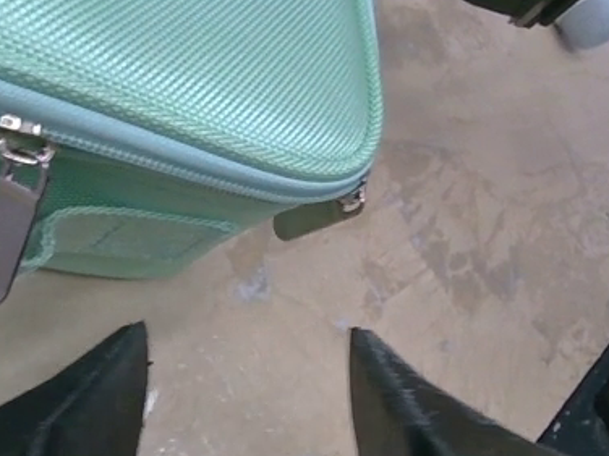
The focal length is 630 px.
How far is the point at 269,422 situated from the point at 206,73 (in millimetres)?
141

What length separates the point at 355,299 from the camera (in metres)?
0.281

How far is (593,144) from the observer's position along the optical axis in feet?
1.704

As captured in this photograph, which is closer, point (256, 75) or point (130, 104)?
point (130, 104)

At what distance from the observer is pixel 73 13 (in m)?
0.119

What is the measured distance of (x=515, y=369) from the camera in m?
0.342

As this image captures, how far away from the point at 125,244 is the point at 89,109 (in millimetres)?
57

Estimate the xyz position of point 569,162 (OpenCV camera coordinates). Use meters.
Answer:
(0.197, -0.049, 0.477)

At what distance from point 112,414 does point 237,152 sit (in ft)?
0.195

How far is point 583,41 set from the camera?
0.549 m

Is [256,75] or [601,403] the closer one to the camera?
[256,75]

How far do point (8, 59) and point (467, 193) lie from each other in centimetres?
30.1

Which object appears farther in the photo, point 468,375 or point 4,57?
point 468,375

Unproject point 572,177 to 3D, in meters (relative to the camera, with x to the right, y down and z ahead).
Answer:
(0.198, -0.038, 0.473)

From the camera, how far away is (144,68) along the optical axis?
12.6 cm

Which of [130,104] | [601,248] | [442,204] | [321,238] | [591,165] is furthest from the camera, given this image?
[591,165]

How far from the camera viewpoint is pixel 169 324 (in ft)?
0.714

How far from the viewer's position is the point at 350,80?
0.174 m

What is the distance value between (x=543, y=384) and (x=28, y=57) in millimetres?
327

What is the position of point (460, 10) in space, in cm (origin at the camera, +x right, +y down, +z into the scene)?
(10.9, -15.2, 44.7)

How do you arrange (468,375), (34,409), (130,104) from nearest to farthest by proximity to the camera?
(34,409) < (130,104) < (468,375)

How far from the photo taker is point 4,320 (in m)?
0.183

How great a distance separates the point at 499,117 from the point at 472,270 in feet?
0.438
